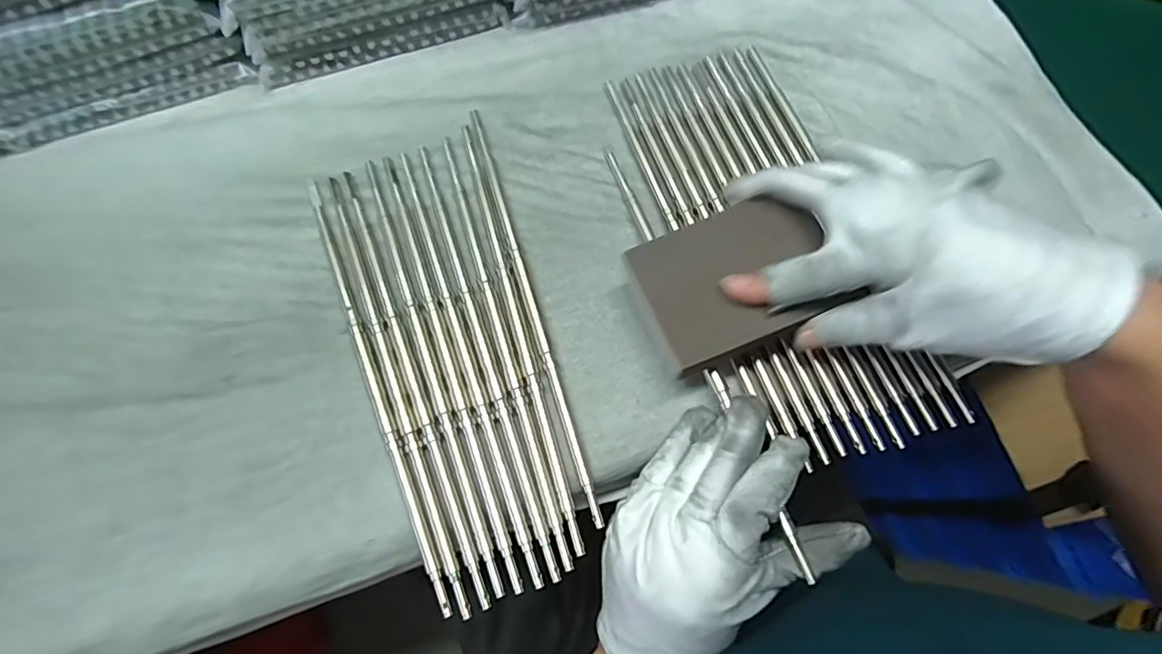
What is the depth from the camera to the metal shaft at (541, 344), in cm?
30.8
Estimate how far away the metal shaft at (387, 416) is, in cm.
29.5
